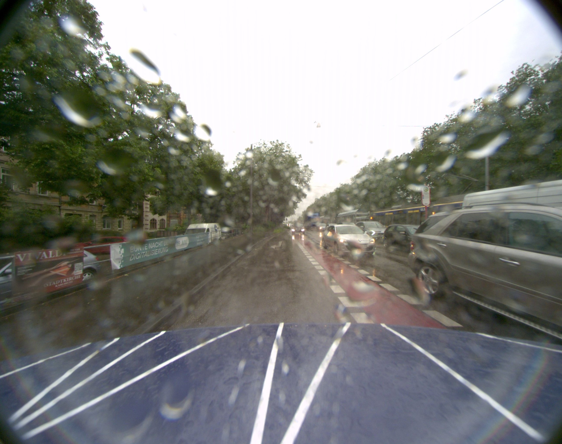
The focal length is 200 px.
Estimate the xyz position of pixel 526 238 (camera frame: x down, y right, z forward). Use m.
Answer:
(0.19, 3.18, 2.57)

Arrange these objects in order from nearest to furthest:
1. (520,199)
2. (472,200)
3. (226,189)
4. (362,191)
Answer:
(520,199) < (472,200) < (226,189) < (362,191)

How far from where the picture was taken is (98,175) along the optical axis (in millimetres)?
8148

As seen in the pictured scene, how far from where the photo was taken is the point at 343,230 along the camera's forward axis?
11970 millimetres

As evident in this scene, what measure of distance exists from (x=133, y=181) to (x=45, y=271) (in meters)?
10.0

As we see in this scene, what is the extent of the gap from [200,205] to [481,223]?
2888 cm

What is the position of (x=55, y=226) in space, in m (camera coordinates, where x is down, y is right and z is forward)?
(0.15, -19.28, 16.80)

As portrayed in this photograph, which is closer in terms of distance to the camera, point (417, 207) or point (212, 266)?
point (212, 266)

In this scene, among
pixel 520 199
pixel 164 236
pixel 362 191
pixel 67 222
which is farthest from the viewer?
pixel 362 191

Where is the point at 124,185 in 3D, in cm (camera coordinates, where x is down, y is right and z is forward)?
(-241, -969, 1212)

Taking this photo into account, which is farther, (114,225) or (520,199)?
(114,225)

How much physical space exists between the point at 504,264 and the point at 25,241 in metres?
25.4

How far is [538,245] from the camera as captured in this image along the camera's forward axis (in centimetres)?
249

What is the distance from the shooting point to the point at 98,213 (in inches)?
1135

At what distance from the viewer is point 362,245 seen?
8653 mm

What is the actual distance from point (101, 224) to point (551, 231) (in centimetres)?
4034

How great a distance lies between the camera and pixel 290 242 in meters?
16.4

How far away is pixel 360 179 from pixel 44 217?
72.0 m

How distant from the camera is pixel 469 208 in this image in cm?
637

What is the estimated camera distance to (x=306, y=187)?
4250 centimetres

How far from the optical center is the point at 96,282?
5.04 m

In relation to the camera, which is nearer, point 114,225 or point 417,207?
point 417,207

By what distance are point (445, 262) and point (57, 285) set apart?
7.45 meters
